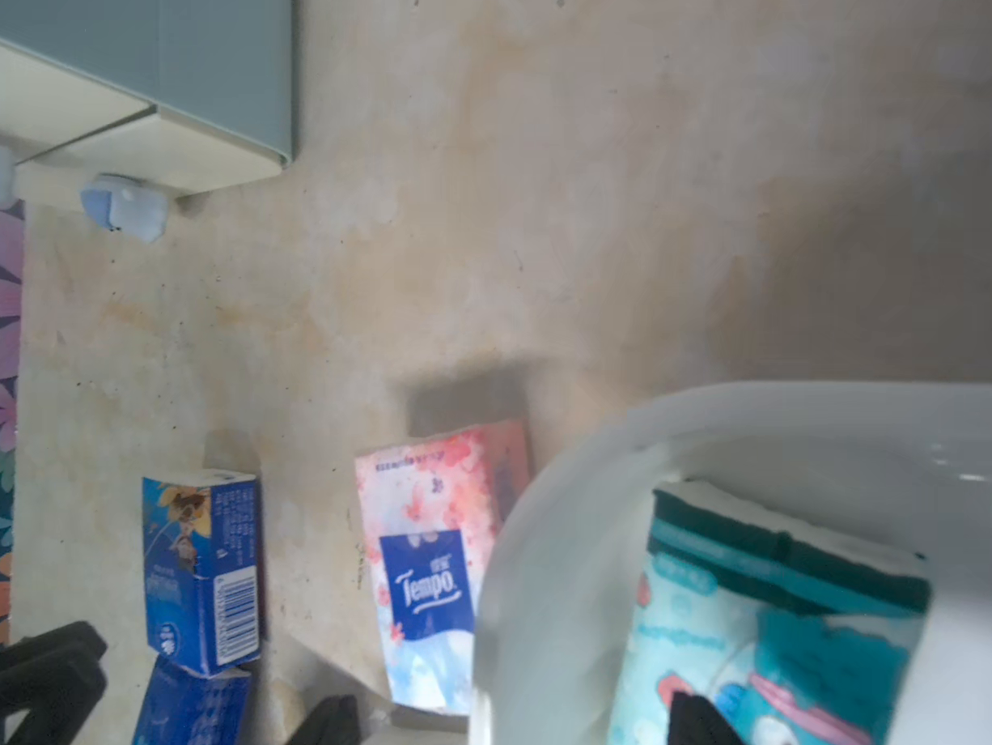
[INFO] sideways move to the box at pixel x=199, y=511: left: 11.4 cm
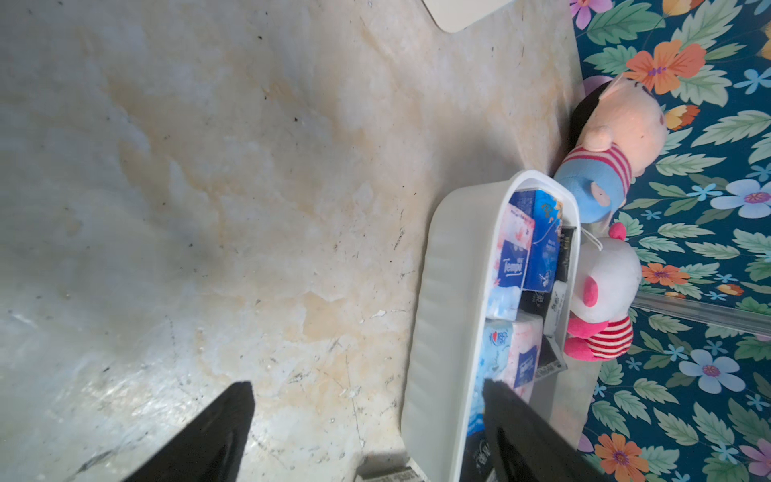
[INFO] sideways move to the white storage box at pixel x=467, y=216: right: 6.2 cm
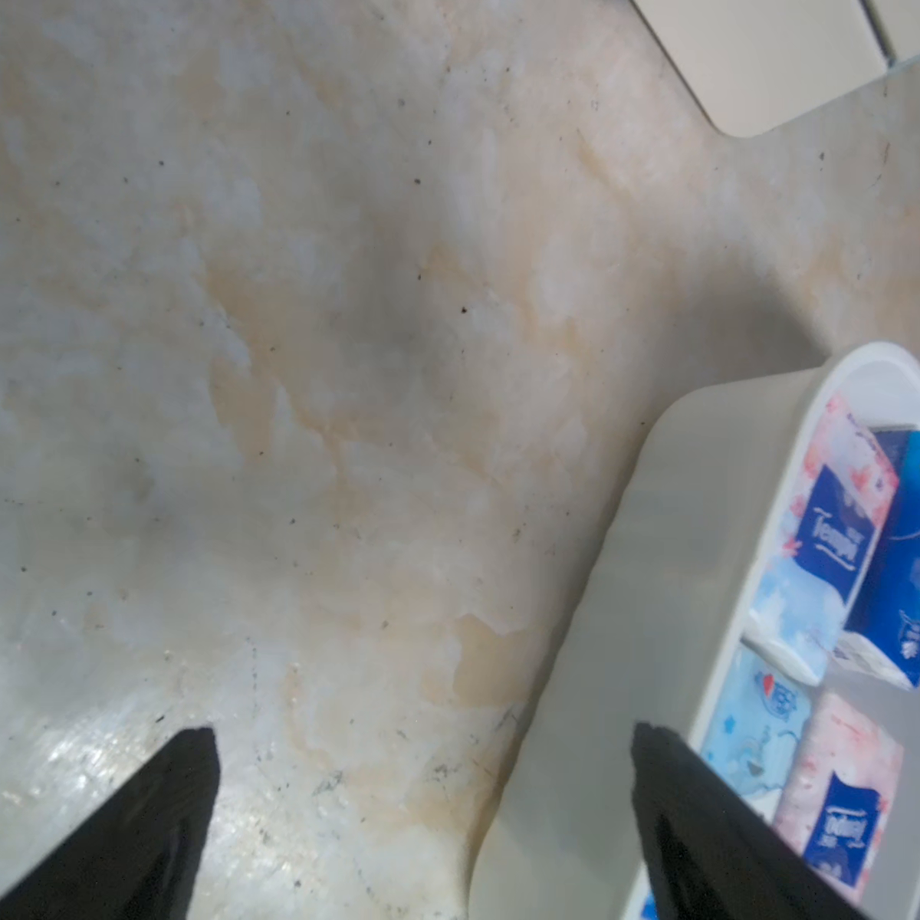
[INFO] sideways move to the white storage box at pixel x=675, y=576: right: 7.2 cm
